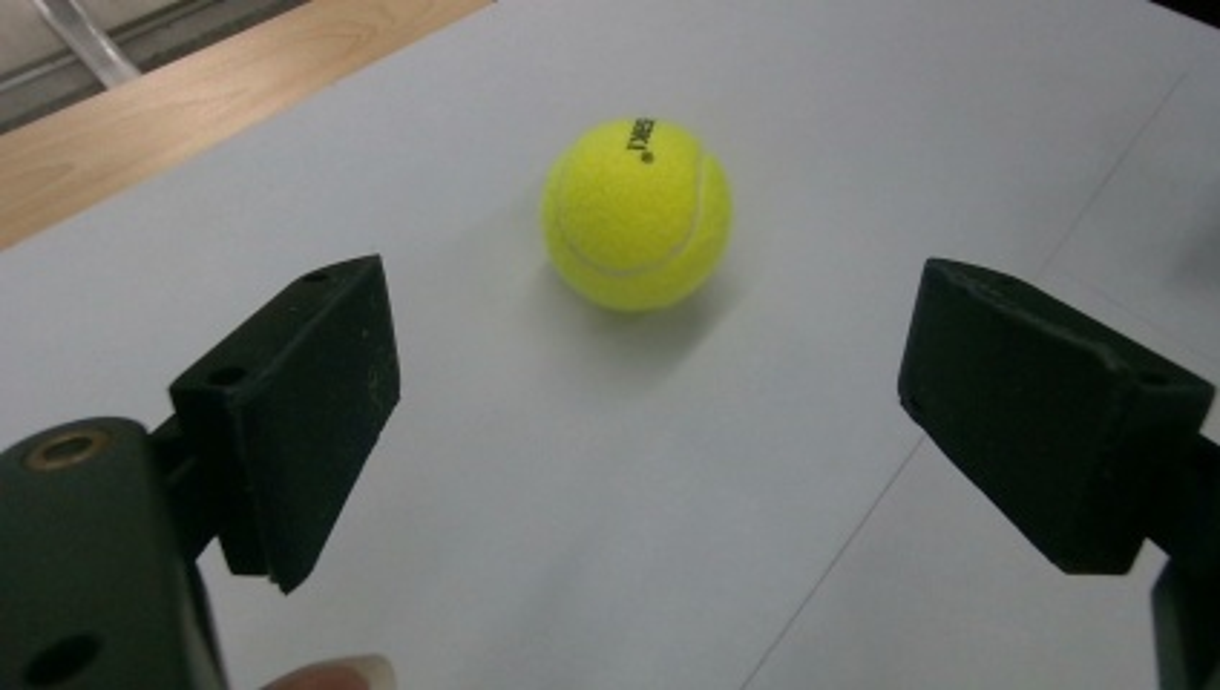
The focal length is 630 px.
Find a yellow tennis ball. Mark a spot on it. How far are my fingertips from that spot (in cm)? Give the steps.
Where the fingertips would meet: at (637, 317), depth ≈ 10.8 cm
Yellow tennis ball: at (637, 208), depth ≈ 19.1 cm
Forward = object depth - fingertip depth = 19.1 - 10.8 = 8.3 cm
Right of the fingertips ≈ 0.4 cm
Down from the fingertips ≈ -3.7 cm
Straight-line distance = sqrt(forward^2 + right^2 + down^2) = sqrt(8.3^2 + 0.4^2 + (-3.7)^2) = 9.1 cm
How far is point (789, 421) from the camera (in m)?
0.220
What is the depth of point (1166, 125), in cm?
32.0
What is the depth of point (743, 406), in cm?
22.1
